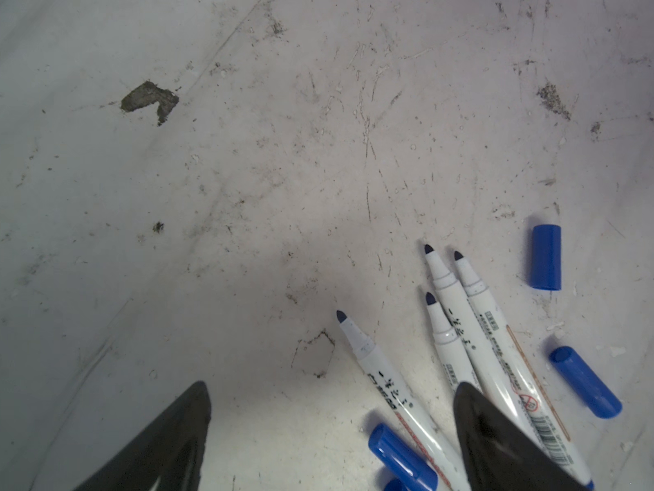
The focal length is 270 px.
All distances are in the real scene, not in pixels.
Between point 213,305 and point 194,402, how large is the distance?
0.070 m

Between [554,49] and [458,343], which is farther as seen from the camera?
[554,49]

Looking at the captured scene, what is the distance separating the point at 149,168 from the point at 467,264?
7.37 inches

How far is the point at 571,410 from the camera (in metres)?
0.151

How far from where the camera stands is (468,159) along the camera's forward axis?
0.170m

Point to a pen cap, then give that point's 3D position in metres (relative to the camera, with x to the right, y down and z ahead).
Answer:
(401, 456), at (0.037, 0.099, 0.139)

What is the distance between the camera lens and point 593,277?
16.2cm

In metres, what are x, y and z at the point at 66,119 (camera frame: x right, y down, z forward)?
(-0.151, -0.069, 0.164)

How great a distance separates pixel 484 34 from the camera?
0.599 feet

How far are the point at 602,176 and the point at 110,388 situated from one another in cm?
30.8

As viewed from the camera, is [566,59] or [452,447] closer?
[452,447]

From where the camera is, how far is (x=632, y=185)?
171mm

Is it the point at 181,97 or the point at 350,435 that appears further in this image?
the point at 181,97

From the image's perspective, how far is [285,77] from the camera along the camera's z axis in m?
0.172

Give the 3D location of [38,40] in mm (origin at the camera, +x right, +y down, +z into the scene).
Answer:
(-174, -116, 170)

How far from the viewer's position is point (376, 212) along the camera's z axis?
0.163 m

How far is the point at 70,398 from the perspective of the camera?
5.67 inches

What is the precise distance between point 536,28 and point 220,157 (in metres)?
0.228
